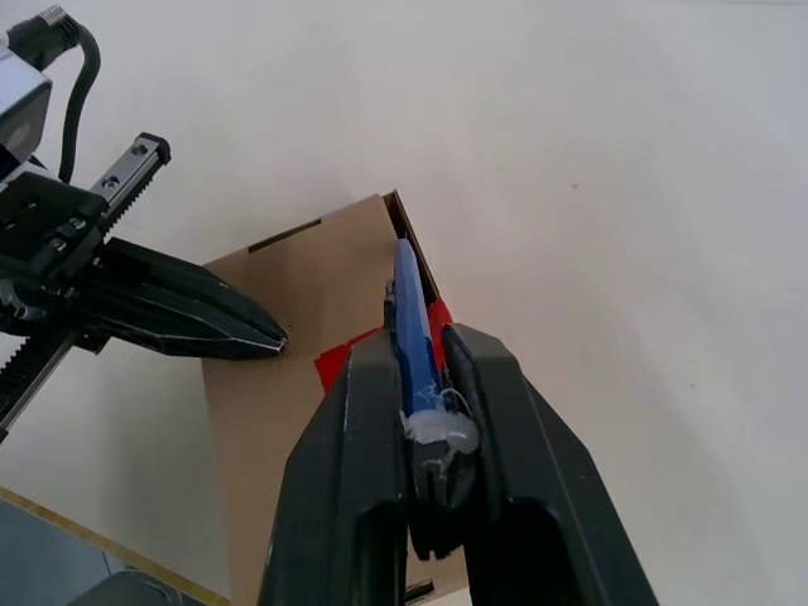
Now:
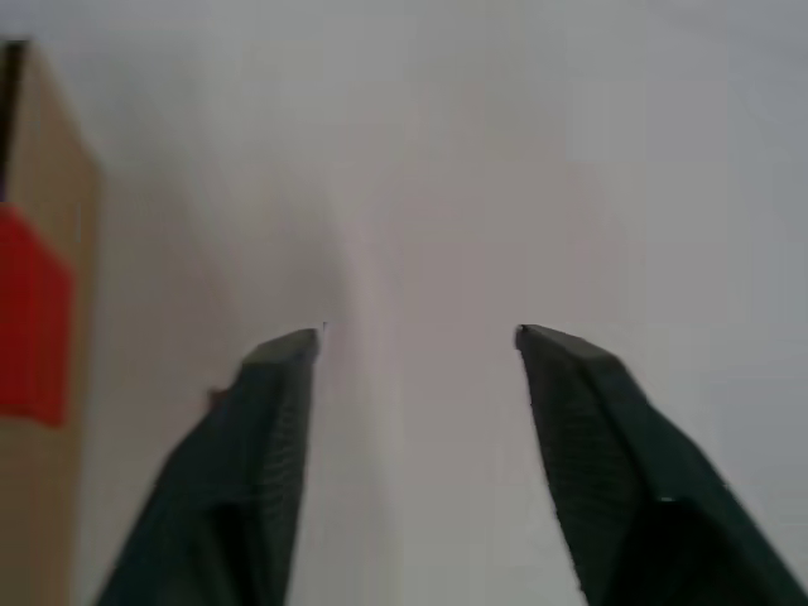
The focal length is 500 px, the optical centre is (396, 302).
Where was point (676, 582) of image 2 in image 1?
on the gripper
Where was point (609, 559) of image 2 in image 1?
on the gripper
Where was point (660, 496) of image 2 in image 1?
on the gripper
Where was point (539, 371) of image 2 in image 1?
on the gripper
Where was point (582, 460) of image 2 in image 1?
on the gripper
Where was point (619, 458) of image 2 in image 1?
on the gripper
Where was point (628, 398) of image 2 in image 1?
on the gripper
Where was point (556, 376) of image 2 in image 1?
on the gripper
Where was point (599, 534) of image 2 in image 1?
on the gripper
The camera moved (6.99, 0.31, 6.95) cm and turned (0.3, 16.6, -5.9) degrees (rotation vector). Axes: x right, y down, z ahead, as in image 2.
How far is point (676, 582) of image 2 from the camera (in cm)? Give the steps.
Same point in image 1: it moves with the camera, so can't triangulate
Estimated depth ≈ 6.0 cm
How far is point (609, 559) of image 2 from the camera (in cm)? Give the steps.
Same point in image 1: it moves with the camera, so can't triangulate
Estimated depth ≈ 6.5 cm
